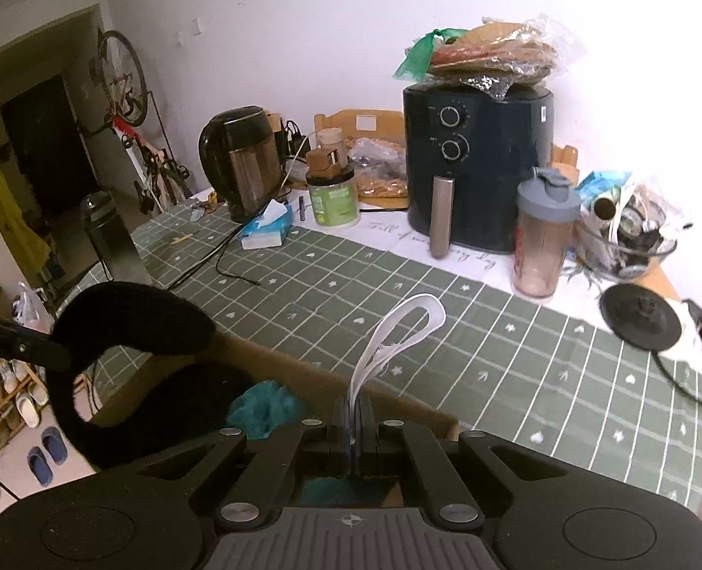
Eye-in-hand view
Prompt: What's the distance to the spot at (x=115, y=109) from the camera position, in cm? Answer in JSON.
Response: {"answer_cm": 187.3}

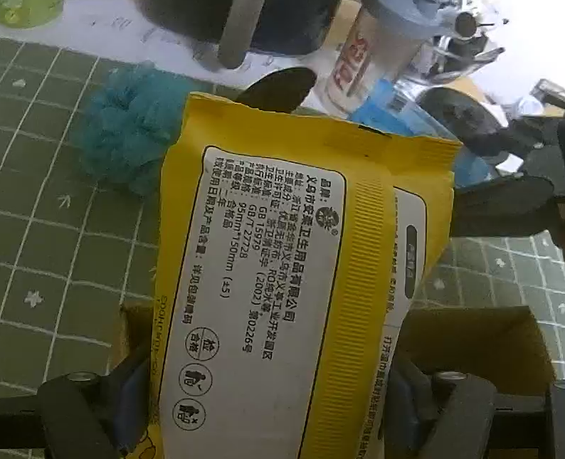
Prompt: What's the distance to the spot at (x=28, y=38) from the camera position, in cm? Answer in JSON.
Response: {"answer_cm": 55.1}

